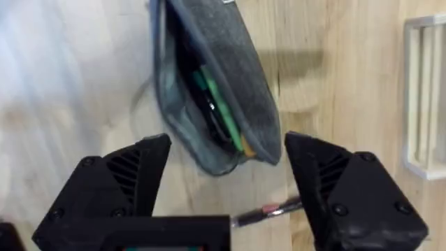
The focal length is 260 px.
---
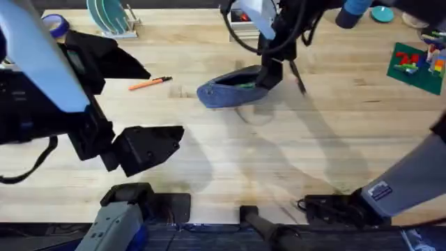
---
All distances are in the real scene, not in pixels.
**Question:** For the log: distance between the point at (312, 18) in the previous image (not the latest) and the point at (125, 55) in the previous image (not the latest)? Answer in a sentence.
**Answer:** Measured in 3D, the distance from the point at (312, 18) in the previous image (not the latest) to the point at (125, 55) in the previous image (not the latest) is 212 mm.

